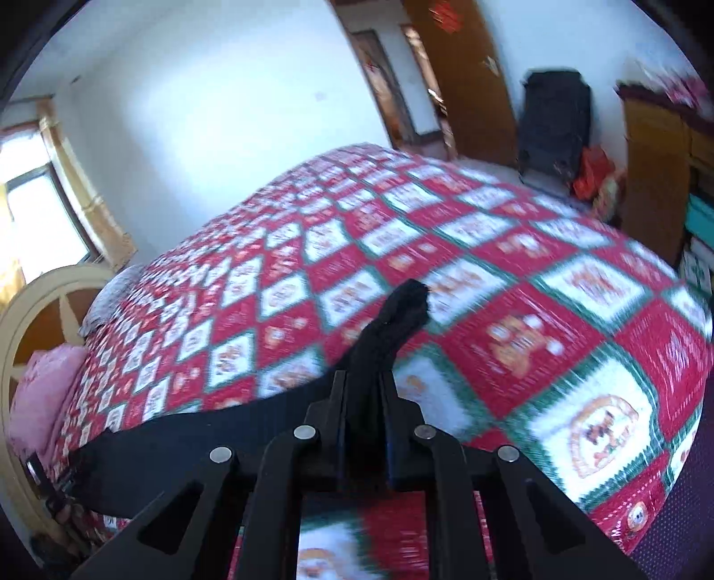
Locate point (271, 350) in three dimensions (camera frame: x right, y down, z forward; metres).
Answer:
(-0.114, 0.055, 0.338)

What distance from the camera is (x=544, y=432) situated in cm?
11.2

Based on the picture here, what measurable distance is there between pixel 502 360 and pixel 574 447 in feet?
0.269

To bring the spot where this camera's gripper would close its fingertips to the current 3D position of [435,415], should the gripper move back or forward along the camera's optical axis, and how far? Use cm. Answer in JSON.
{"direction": "forward", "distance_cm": 3.4}

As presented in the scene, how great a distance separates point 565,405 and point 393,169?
29.78 inches

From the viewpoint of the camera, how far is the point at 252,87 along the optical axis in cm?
160.3

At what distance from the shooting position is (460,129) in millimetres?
2233

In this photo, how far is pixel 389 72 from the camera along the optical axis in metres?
2.821

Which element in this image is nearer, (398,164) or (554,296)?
(554,296)

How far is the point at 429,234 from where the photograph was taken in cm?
37.8

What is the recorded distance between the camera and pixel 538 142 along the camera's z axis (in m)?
1.318

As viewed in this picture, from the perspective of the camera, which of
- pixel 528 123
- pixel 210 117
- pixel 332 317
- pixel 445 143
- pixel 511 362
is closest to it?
pixel 511 362

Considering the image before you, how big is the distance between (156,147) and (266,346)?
8.355 ft

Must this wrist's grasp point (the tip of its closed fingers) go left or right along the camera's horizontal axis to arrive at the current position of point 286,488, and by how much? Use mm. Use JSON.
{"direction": "left", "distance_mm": 19}

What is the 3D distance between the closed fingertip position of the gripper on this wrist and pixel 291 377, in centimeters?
17.3

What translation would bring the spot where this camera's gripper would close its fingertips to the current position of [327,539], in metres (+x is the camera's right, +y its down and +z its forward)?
(-0.022, 0.114, 0.000)

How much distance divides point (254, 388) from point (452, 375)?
22.8 cm

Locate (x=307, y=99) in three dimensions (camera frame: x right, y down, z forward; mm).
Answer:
(-444, -1765, 1804)

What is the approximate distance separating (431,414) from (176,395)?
38.2 centimetres

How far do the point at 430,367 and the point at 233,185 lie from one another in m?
2.471

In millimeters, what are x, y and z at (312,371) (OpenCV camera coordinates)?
(-49, 66, 272)

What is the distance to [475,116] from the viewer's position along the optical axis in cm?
190.4

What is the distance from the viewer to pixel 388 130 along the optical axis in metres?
2.148

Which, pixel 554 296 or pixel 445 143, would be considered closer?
pixel 554 296

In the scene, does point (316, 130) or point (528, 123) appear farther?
point (316, 130)

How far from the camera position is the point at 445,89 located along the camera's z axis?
6.540 ft

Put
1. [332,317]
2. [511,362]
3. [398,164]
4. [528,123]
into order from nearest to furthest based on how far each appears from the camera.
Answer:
[511,362] < [332,317] < [398,164] < [528,123]
